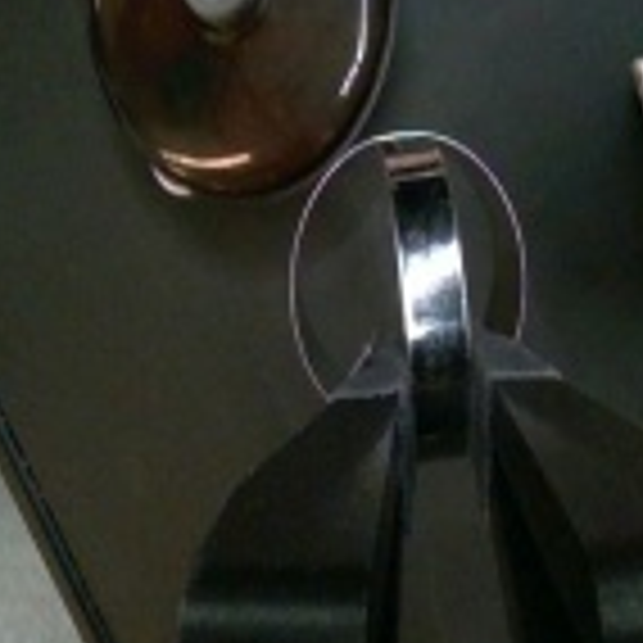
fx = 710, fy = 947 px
> Based on this photo, what's the distance between the point at x=577, y=446 and the point at x=124, y=559 (inches)? A rough figure will do.
Approx. 10in
> Guess how far the point at x=47, y=441 is from the lens. (Unit: inches) A rough figure will do.
Approx. 13in
> does the point at x=124, y=559 sit closer to the lens than the point at x=341, y=513 does
True or false?
False
> Order the point at x=568, y=500 and the point at x=165, y=43 by distance to the camera: which is closest?
The point at x=568, y=500
